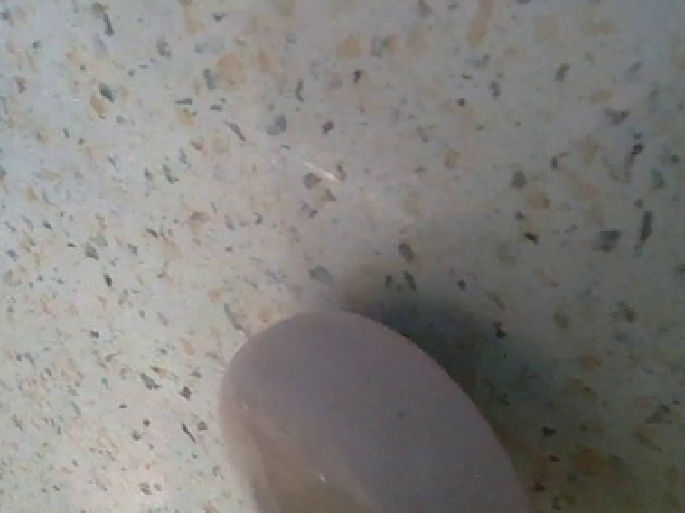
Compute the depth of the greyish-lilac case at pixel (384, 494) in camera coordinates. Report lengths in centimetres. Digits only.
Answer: 6.6
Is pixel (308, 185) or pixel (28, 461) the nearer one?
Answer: pixel (308, 185)
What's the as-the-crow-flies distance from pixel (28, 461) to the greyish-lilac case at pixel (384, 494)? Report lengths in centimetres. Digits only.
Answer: 15.0
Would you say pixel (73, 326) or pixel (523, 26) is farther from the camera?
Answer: pixel (73, 326)
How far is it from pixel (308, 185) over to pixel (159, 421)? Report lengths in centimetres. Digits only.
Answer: 6.9
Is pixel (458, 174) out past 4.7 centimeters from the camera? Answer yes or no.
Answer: yes
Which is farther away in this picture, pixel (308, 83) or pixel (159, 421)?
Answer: pixel (159, 421)
